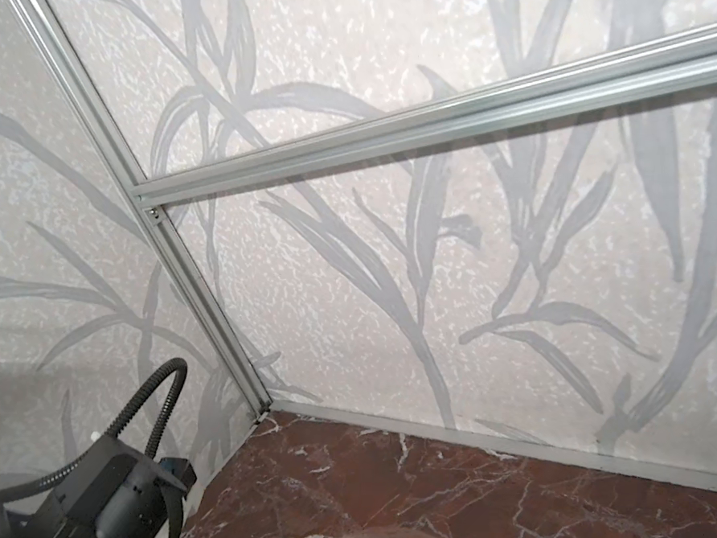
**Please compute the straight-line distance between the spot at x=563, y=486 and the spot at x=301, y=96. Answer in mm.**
484 mm

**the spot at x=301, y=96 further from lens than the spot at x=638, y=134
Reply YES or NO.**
YES

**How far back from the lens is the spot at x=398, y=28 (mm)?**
494 mm

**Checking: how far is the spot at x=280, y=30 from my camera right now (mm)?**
564 mm

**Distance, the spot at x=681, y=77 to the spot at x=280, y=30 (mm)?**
371 mm

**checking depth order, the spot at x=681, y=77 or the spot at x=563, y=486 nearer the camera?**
The spot at x=681, y=77

